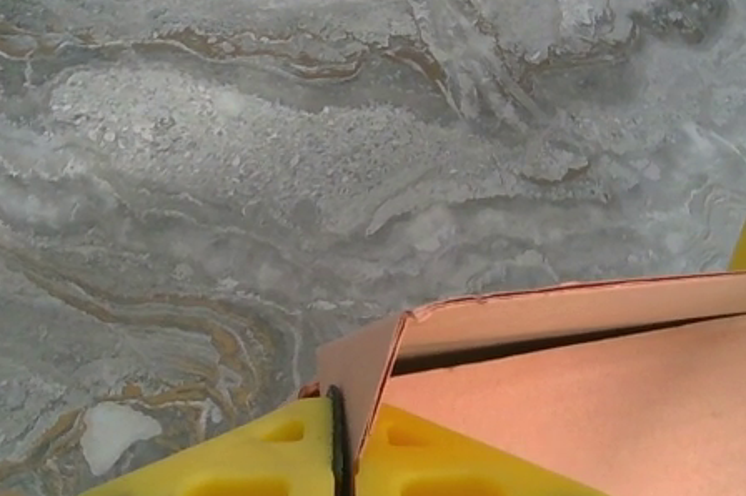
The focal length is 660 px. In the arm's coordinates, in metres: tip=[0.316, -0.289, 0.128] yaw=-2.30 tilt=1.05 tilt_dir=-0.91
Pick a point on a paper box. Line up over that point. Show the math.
Paper box: pixel (695, 395)
Going straight down, the gripper lands at: (343, 441)
Gap right in the picture: about 0.070 m
Gap up in the picture: about 0.013 m
Picture right, in the arm's axes = (cos(yaw), sin(yaw)) = (cos(-2.30), sin(-2.30)) = (-0.666, -0.746)
Picture up, in the arm's axes = (-sin(yaw), cos(yaw)) = (0.746, -0.666)
Move = gap right * picture right + gap up * picture up = 0.070 * (-0.666, -0.746) + 0.013 * (0.746, -0.666) = (-0.037, -0.061) m
Target = tip + move = (0.316, -0.289) + (-0.037, -0.061) = (0.279, -0.350) m
Length of the move = sqrt((-0.037)^2 + (-0.061)^2) = 0.071 m
Lined up to begin with (within 0.02 m)? 0.071 >= 0.02, so no
